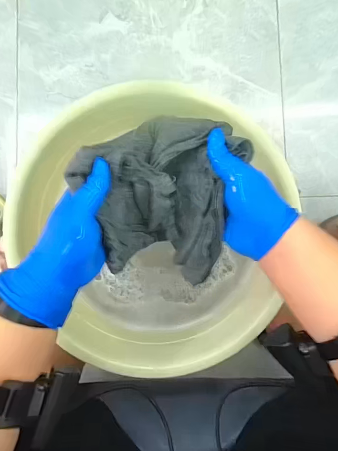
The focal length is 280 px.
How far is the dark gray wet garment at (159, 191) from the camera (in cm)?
33.7
